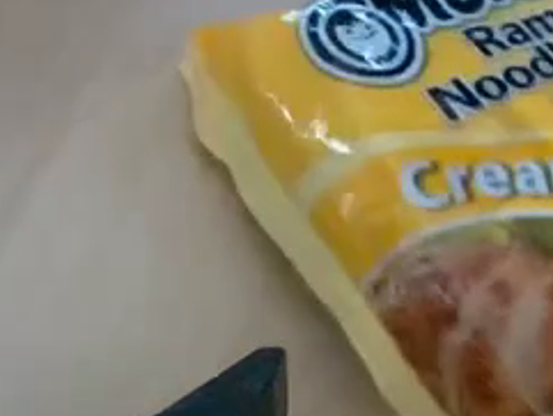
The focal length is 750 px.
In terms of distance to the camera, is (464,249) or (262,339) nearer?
(464,249)

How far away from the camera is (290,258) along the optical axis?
143 mm

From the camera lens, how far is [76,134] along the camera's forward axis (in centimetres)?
15.1

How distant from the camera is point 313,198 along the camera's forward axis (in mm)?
133

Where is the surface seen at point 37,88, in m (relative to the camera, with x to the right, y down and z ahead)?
(-0.045, -0.023, 0.152)

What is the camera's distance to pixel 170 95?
0.16m

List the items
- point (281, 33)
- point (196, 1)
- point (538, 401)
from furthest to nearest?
point (196, 1)
point (281, 33)
point (538, 401)

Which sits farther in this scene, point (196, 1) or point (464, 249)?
point (196, 1)

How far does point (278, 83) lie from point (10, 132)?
0.05m

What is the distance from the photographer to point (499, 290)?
0.407 feet

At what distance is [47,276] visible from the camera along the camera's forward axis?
5.50 inches

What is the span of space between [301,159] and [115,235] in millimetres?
39

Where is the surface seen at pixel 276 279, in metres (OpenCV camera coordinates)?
(0.000, 0.014, 0.151)

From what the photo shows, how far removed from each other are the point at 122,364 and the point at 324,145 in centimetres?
5.4

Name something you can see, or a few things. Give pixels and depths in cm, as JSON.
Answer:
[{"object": "yellow Creamy Chicken packet", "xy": [551, 263], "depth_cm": 12.5}]

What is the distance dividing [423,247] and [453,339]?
0.02m

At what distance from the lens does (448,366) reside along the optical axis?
125 millimetres

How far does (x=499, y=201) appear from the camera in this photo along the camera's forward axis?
12.8 centimetres
